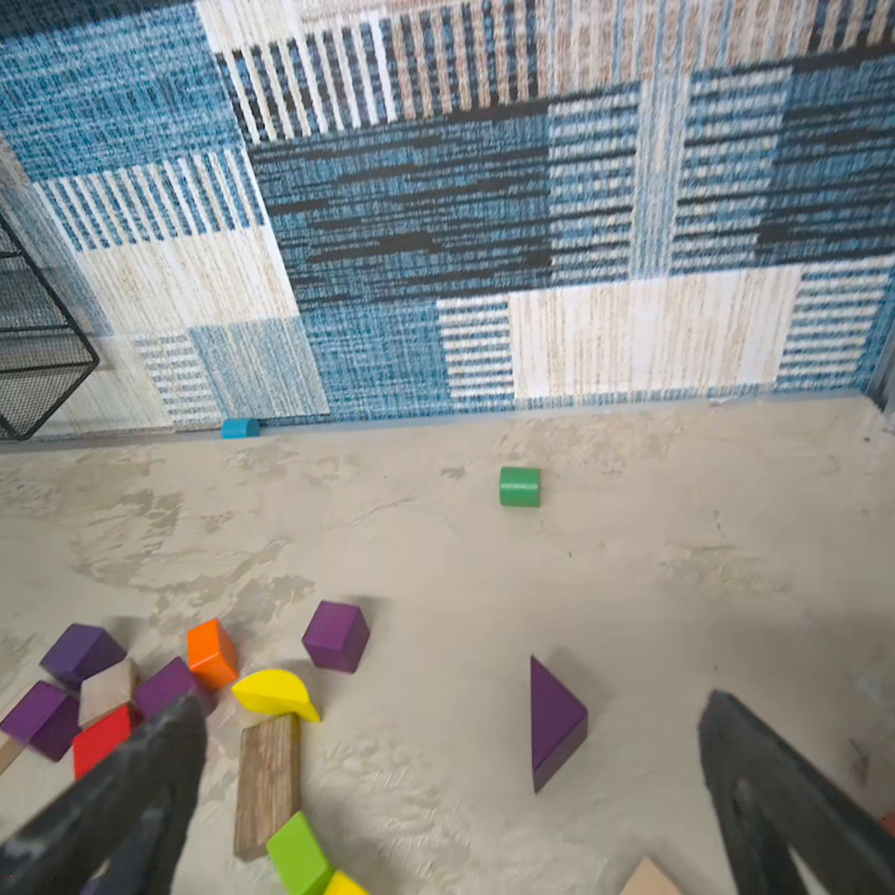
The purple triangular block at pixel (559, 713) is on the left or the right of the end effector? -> Right.
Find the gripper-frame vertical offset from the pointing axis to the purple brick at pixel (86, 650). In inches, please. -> 7.0 inches down.
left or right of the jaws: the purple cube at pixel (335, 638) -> Left.
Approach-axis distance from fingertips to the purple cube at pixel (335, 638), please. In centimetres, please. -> 16.8 centimetres.
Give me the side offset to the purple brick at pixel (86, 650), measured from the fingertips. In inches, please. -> 9.8 inches left.
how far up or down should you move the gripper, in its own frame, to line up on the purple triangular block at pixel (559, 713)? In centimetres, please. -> 14.6 centimetres down.
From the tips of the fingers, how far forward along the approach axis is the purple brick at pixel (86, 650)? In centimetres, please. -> 17.9 centimetres.
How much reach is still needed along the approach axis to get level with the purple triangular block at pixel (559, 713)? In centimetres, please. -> 11.4 centimetres.
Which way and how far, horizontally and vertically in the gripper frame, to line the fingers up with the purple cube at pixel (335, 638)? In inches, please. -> 3.0 inches left, 6.1 inches down.
